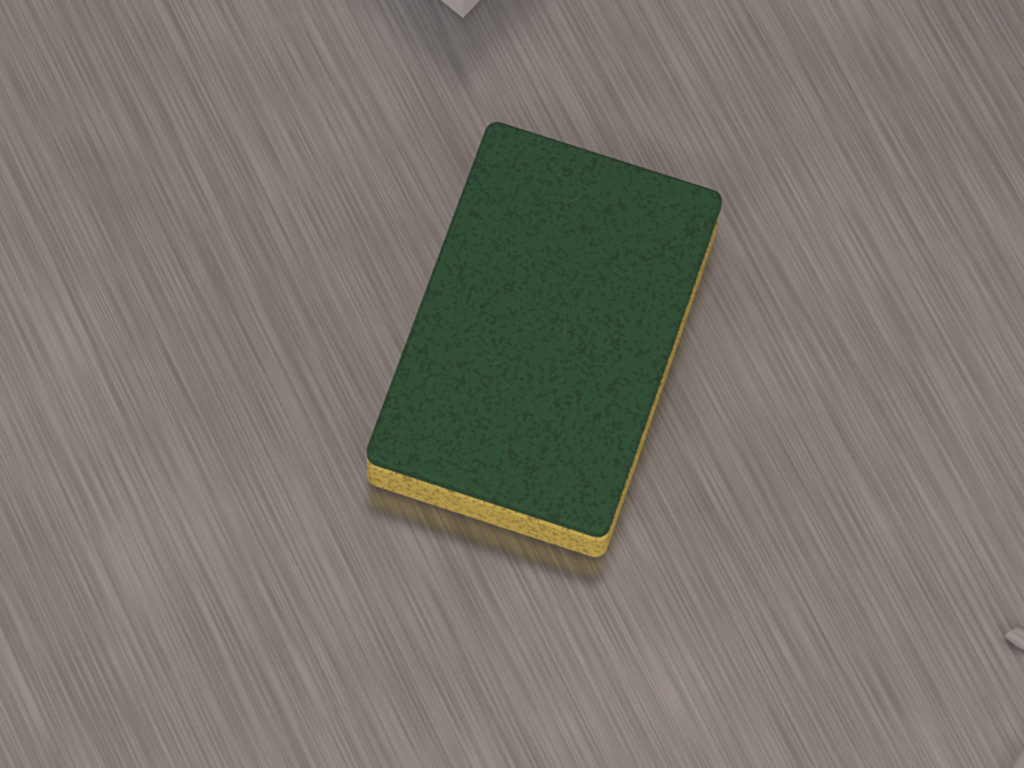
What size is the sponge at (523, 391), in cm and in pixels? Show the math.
Physical span ≈ 11.7 cm
Endpoints: (479, 519), (605, 156)
Apparent span = √((605 - 479)² + (519 - 156)²) = 384 px
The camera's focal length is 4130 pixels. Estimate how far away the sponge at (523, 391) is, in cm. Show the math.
Depth = focal length × physical span / apparent span = 4130 × 11.7 / 384 = 125.8 cm
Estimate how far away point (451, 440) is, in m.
1.207
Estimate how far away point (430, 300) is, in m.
1.222
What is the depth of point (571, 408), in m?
1.211
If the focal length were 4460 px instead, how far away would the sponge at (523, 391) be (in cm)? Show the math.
Depth = focal length × physical span / apparent span = 4460 × 11.7 / 384 = 135.9 cm
